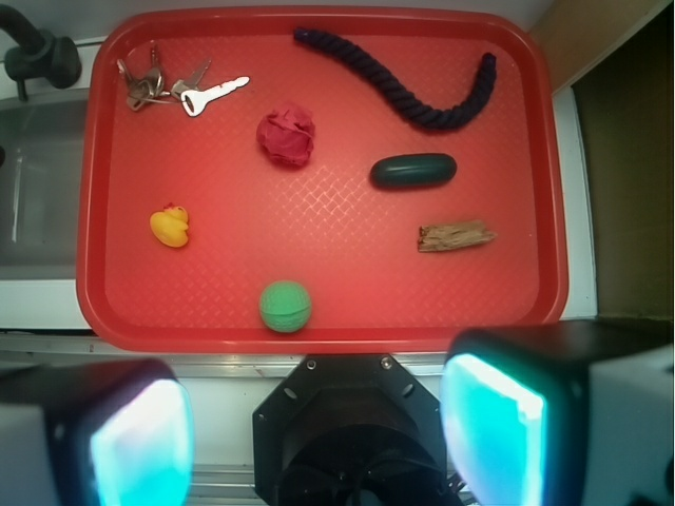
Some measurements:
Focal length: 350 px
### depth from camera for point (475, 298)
28.7 cm

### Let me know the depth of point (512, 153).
29.7 cm

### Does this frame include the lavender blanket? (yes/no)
no

